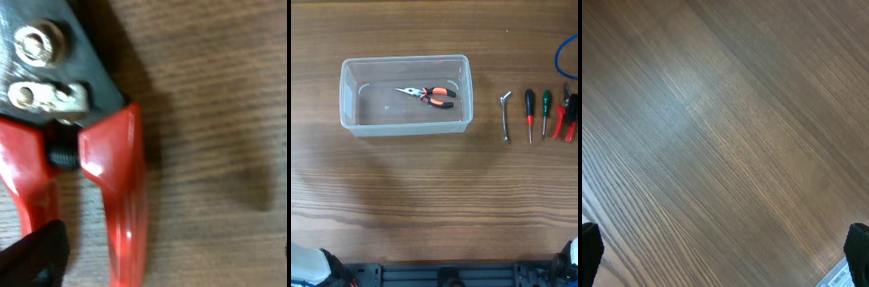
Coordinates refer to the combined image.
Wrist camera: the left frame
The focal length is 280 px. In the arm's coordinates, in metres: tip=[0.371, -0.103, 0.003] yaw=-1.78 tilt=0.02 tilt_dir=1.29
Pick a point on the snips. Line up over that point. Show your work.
Snips: pixel (89, 157)
Where the gripper would land: (178, 202)
Offset right in the picture ≈ -0.027 m
Offset up in the picture ≈ 0.028 m
Picture right, in the arm's axes = (cos(yaw), sin(yaw)) = (cos(-1.78), sin(-1.78)) = (-0.208, -0.978)
Picture up, in the arm's axes = (-sin(yaw), cos(yaw)) = (0.978, -0.208)
Move = offset right · picture right + offset up · picture up = -0.027 · (-0.208, -0.978) + 0.028 · (0.978, -0.208) = (0.033, 0.021) m
Goal = tip + move = (0.371, -0.103) + (0.033, 0.021) = (0.404, -0.082) m
Length of the move = √(0.033² + 0.021²) = 0.039 m
Lined up before the move (within 0.02 m)? 0.039 ≥ 0.02, so no
